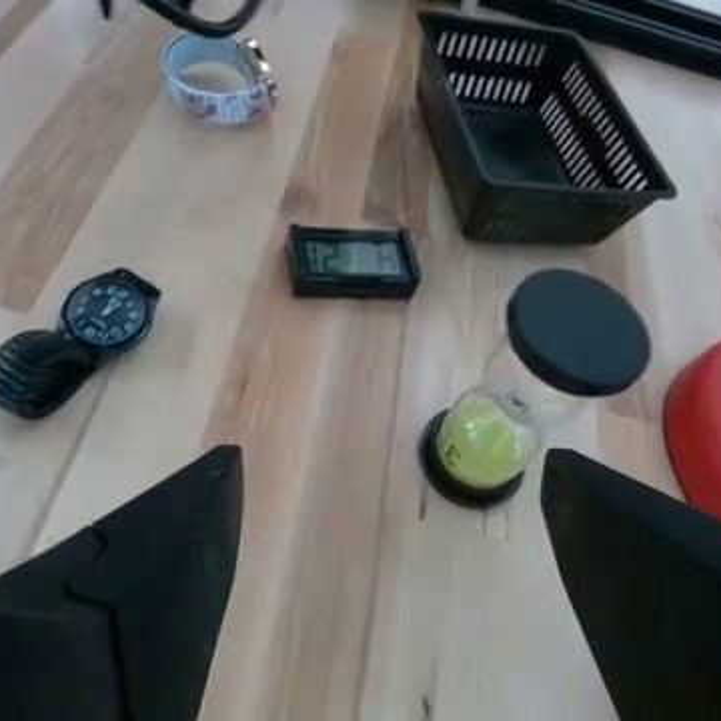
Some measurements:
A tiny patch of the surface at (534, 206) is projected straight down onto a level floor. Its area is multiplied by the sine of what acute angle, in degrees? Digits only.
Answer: 12
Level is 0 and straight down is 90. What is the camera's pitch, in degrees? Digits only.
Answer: 53
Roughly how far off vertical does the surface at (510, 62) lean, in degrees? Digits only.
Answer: 11
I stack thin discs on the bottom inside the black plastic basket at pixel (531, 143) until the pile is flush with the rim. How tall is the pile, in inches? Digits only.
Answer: 1.9
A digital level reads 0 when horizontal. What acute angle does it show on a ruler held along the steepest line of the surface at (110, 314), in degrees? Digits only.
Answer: 10
